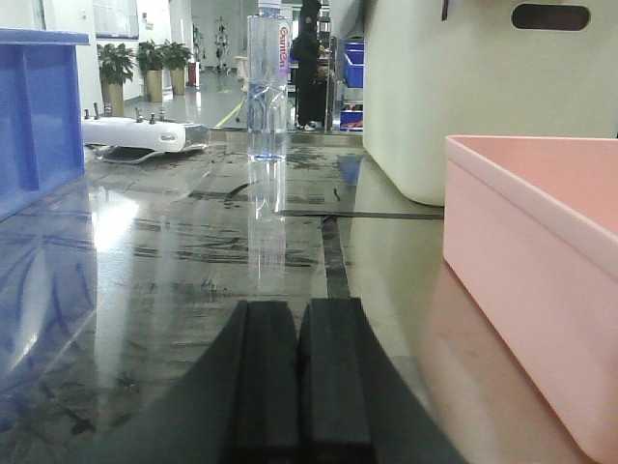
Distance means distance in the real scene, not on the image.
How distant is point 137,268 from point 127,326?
78mm

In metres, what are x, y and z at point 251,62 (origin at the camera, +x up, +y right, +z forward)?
(0.204, -0.066, 0.658)

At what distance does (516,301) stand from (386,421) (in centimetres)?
22.2

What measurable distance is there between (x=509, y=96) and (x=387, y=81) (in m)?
0.150

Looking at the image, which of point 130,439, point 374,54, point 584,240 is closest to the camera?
point 130,439

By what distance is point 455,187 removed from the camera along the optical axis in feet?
1.172

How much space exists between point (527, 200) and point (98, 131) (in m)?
0.566

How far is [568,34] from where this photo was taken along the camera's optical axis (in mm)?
450

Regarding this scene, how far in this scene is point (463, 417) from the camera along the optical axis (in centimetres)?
22.8

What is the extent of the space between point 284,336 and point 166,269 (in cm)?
28.2

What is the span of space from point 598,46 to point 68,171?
1.852 feet

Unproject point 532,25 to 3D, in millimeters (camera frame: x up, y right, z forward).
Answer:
(172, 218, 448)

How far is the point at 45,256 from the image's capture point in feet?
1.208

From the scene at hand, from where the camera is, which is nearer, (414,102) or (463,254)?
(463,254)

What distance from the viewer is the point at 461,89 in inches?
18.35

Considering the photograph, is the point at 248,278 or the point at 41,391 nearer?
the point at 41,391

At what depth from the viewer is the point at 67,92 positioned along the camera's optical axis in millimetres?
522

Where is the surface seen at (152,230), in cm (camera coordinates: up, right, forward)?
(-1.9, -13.3, 42.8)

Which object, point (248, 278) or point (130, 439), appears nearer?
point (130, 439)

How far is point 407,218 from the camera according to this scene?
1.579ft

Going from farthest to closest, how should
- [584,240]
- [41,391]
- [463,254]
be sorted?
1. [463,254]
2. [41,391]
3. [584,240]

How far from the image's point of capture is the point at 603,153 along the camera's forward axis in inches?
14.98

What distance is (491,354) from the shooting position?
27.4 centimetres
